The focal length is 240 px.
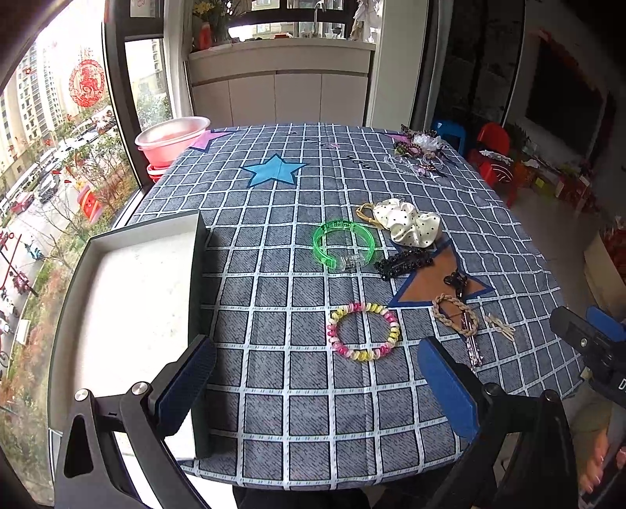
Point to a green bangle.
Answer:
(344, 245)

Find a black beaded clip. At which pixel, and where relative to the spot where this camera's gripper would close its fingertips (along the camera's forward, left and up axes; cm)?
(403, 264), offset (15.2, -10.7, 3.9)

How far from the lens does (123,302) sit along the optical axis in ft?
0.746

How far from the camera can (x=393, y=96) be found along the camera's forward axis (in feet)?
3.708

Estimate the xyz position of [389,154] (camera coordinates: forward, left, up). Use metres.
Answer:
(0.486, -0.165, 0.255)

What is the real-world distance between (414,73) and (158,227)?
1530 millimetres

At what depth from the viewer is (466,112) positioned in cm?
137.8

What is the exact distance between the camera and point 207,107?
1186 millimetres

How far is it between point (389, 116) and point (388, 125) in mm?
67

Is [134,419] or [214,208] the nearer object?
[134,419]

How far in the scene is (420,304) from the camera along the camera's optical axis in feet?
0.829

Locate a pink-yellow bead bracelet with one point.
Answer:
[364,331]

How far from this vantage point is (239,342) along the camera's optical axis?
0.716 ft

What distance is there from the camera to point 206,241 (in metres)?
0.301

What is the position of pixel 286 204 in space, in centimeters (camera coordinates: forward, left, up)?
(35.3, 4.4, 9.6)

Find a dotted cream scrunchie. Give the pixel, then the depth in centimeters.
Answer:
(408,226), 28.2 centimeters

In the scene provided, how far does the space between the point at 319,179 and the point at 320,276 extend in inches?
8.34

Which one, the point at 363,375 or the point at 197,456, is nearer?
the point at 197,456

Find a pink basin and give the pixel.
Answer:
(173, 138)

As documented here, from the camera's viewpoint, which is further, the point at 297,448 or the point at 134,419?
the point at 297,448

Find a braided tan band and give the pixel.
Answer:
(455, 314)

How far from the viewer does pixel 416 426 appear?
0.563ft

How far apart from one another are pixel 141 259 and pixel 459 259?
44.5 cm
